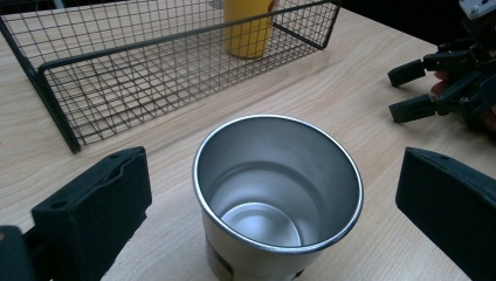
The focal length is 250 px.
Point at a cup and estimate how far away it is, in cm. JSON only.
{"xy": [277, 193], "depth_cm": 17.9}
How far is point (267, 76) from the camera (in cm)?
33.0
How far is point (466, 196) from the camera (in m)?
0.063
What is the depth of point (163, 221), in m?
0.184
